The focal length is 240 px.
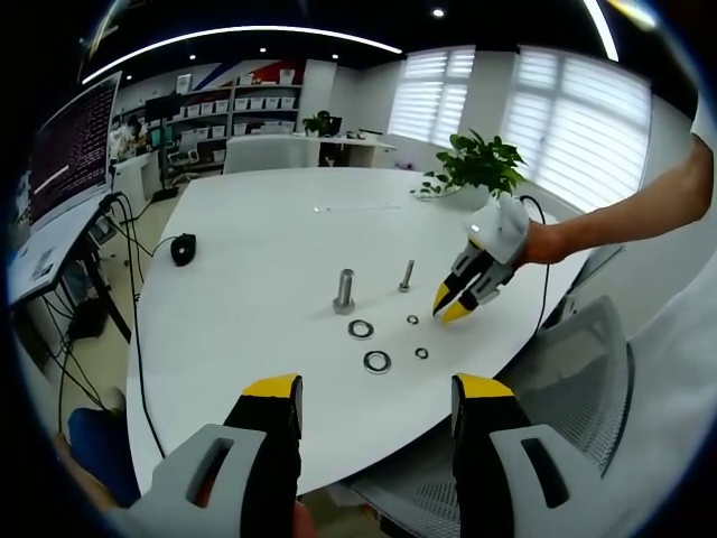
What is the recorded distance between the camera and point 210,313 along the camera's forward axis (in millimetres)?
298

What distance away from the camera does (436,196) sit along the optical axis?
1.009m

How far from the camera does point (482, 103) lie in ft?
7.446

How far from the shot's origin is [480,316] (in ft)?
1.292

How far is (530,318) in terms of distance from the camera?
411mm

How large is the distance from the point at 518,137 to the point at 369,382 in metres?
3.093

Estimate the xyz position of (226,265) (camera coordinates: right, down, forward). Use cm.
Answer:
(-27.1, -1.9, 39.5)

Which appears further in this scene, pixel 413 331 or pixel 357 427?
pixel 413 331

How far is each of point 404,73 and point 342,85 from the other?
1.420 meters

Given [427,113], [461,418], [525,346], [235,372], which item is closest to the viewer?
[461,418]

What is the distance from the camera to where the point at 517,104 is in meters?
1.899

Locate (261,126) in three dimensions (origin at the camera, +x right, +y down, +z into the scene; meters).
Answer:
(-1.940, -2.684, 3.349)

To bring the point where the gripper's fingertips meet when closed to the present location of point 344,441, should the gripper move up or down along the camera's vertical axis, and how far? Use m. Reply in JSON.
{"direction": "down", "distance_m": 0.113}

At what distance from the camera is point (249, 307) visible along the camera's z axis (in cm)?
32.6

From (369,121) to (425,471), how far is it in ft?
16.977

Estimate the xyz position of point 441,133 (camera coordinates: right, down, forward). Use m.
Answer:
(1.077, -2.087, 2.956)

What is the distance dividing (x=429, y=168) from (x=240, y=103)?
11.454 feet

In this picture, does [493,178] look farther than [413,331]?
Yes

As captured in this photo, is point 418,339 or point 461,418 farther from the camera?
point 418,339

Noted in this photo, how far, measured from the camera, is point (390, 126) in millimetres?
3738

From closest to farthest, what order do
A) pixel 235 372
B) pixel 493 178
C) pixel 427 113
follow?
pixel 235 372 → pixel 493 178 → pixel 427 113

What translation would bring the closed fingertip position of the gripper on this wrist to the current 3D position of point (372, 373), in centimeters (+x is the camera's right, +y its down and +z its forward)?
(0.1, 6.4, 16.2)

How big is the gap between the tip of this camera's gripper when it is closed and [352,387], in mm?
162

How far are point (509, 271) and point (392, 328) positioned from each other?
186 millimetres

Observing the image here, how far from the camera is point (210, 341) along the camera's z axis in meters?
0.261

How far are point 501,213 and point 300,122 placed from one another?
457.7 centimetres

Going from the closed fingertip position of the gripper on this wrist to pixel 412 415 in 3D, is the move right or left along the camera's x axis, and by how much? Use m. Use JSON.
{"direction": "right", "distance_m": 0.047}
